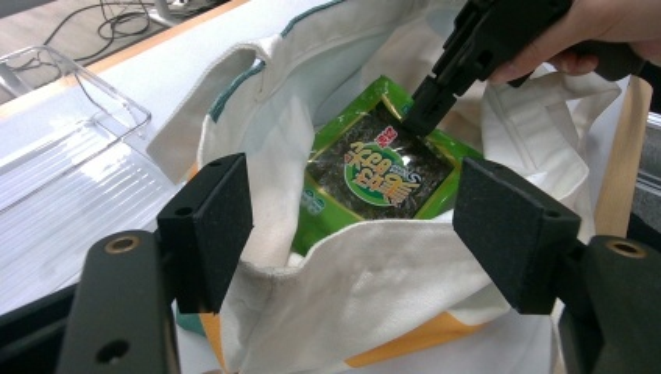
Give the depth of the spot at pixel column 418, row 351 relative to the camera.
0.208 metres

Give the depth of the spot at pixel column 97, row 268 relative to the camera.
0.063 metres

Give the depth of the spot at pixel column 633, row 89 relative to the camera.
0.409 metres

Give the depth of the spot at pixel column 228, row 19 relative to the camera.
0.478 metres

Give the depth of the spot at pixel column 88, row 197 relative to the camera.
0.274 metres

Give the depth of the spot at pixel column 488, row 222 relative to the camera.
0.093 metres

